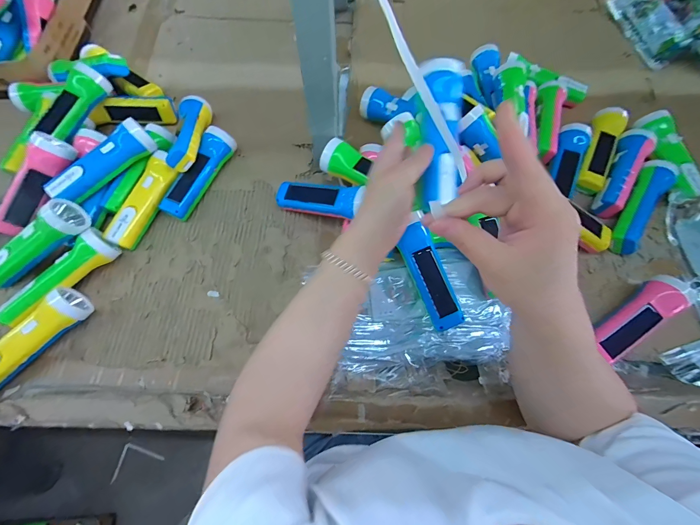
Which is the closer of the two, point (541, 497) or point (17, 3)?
point (541, 497)

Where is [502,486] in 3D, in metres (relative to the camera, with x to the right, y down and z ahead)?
(0.114, 0.168, 0.233)

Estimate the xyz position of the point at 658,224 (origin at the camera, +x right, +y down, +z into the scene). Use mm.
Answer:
(480, -60, 484)

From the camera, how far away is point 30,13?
0.547 metres

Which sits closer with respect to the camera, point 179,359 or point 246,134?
point 179,359

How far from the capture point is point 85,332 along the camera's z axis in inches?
17.72

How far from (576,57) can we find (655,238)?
0.467 meters

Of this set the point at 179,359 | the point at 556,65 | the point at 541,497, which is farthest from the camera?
the point at 556,65

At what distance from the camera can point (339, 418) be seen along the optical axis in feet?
1.323

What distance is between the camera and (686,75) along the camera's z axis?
575 millimetres

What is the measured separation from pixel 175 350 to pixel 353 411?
0.262 meters

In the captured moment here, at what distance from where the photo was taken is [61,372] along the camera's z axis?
1.389 ft

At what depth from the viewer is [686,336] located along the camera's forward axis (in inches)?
17.39

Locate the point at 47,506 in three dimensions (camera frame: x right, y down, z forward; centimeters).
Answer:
(-89.3, 72.1, 91.8)

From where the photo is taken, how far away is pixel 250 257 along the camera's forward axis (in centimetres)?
48.9

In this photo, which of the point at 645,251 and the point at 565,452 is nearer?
the point at 565,452

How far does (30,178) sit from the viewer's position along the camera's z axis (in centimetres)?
47.1

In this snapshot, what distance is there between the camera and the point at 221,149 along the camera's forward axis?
20.30 inches

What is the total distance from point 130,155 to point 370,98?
38.8 centimetres

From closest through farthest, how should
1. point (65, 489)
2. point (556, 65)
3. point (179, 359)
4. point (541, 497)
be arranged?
1. point (541, 497)
2. point (179, 359)
3. point (556, 65)
4. point (65, 489)

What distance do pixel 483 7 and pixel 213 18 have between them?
621 millimetres

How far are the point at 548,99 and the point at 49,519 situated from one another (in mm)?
1642

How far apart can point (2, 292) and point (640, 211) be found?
979 millimetres
